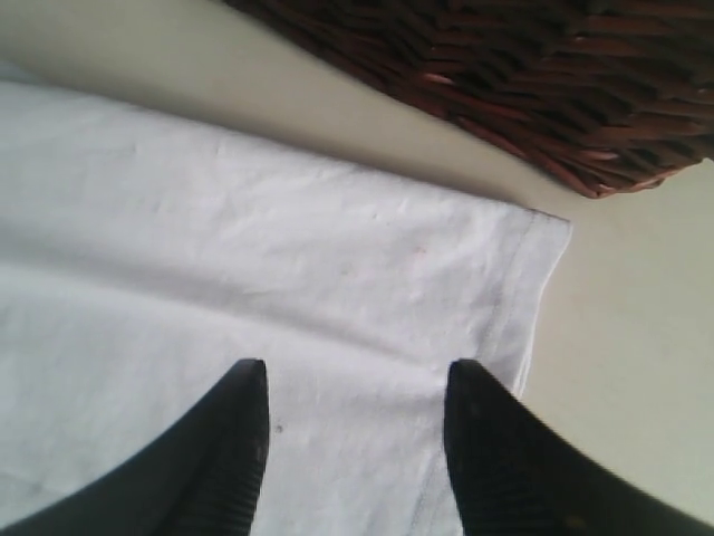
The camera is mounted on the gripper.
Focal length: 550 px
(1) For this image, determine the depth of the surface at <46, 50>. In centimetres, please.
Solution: 26.4 cm
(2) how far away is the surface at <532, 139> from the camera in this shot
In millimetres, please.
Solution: 249 mm
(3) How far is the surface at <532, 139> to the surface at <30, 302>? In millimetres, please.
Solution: 232 mm
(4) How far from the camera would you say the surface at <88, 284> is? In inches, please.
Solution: 9.6 in
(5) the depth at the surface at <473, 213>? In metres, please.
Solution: 0.267 m
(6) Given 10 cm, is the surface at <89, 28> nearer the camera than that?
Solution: nope
